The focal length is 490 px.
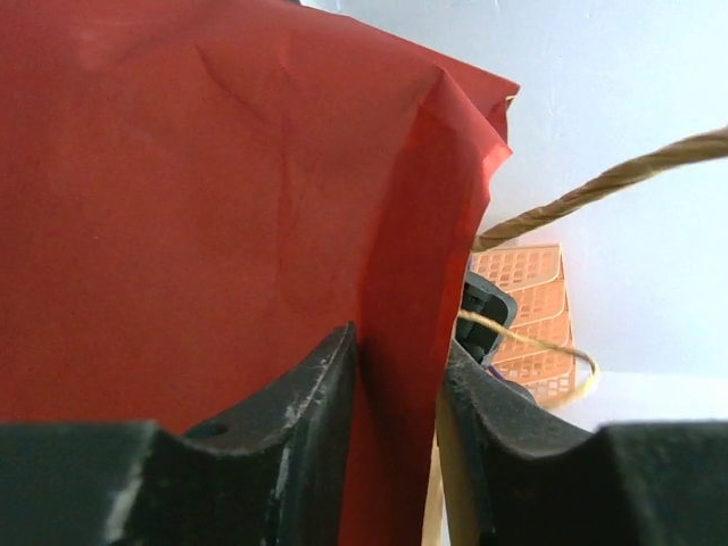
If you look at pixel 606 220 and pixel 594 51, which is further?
pixel 606 220

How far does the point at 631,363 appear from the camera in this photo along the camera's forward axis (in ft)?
3.193

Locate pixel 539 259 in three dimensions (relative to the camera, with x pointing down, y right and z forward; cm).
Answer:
(-2.2, 29.9, 81.6)

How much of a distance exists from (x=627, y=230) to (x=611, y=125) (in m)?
0.192

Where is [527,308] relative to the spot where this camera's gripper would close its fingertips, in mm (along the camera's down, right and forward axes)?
(46, 291, 733)

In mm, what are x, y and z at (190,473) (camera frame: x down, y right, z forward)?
(18, -15, 44)

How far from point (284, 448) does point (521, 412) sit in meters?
0.042

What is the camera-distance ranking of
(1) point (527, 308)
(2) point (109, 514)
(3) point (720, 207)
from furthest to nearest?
1. (1) point (527, 308)
2. (3) point (720, 207)
3. (2) point (109, 514)

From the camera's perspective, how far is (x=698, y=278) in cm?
78.0

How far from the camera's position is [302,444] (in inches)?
2.89

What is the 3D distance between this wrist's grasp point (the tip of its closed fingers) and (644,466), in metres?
0.118

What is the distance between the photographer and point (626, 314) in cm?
88.4

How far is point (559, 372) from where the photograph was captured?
967 mm

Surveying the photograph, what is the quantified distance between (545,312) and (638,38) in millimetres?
473

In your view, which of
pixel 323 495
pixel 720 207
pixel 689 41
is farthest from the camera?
pixel 720 207

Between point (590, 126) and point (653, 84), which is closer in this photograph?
point (653, 84)

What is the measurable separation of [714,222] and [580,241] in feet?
0.641

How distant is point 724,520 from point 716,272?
91.8 cm

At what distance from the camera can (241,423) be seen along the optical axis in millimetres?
82

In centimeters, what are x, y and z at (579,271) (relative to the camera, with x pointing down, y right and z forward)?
(-0.3, 38.3, 84.7)

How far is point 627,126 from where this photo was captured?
645mm

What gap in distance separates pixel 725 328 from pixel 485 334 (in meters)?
0.725

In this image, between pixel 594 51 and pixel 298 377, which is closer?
pixel 298 377

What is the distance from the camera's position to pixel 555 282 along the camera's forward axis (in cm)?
83.8

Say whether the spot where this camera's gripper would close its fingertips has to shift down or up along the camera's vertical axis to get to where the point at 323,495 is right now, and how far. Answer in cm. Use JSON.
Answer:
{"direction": "down", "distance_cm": 2.0}

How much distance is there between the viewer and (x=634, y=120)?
2.087 ft

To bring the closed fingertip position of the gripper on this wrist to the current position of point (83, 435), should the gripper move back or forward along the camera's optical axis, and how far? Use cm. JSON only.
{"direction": "back", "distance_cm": 11.3}
